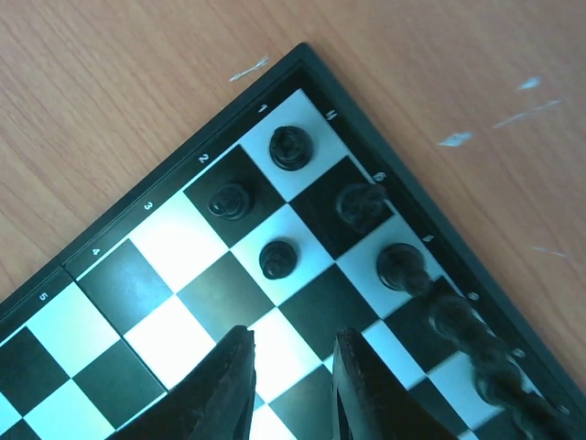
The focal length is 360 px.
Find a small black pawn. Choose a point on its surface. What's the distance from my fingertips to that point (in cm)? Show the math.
Where the fingertips would meet: pixel (297, 346), depth ≈ 9.5 cm
Small black pawn: pixel (277, 260), depth ≈ 14.2 cm
Ahead = object depth − fingertip depth = 14.2 − 9.5 = 4.7 cm
Right of the fingertips ≈ -0.7 cm
Down from the fingertips ≈ -1.8 cm
Straight-line distance = √(ahead² + right² + down²) = √(4.7² + (-0.7)² + (-1.8)²) = 5.1 cm
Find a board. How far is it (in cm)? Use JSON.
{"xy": [106, 329], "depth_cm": 15.7}
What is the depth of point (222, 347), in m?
0.076
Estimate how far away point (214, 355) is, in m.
0.073
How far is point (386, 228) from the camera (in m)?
0.146
